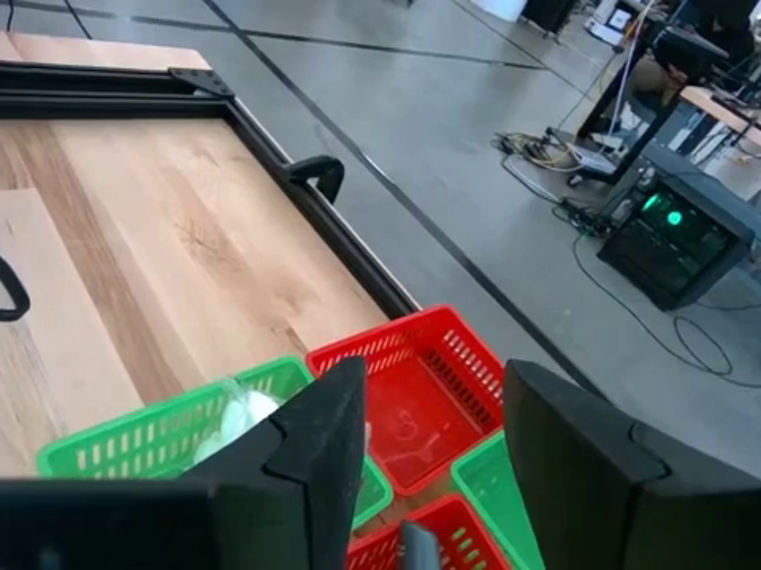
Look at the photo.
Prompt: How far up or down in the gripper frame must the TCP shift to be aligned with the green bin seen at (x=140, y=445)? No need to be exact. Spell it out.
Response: Down by one hundred twenty-nine millimetres.

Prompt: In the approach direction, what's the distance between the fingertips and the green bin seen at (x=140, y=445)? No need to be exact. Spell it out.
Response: One hundred forty-three millimetres.

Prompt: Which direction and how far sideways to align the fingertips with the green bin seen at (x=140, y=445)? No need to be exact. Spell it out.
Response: Left by one hundred fifty millimetres.

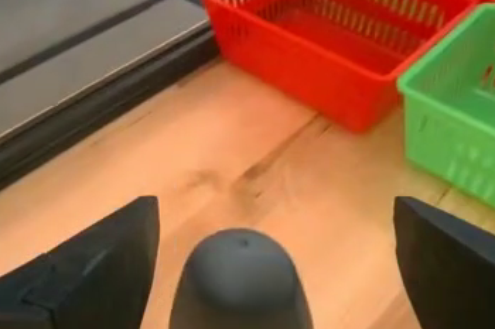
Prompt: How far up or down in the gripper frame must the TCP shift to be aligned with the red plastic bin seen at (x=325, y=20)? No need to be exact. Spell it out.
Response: Up by nineteen millimetres.

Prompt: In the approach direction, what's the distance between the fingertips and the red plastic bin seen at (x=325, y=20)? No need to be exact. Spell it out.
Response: Two hundred eighty-five millimetres.

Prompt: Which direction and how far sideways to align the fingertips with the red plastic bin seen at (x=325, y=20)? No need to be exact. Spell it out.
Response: Right by fifty-seven millimetres.

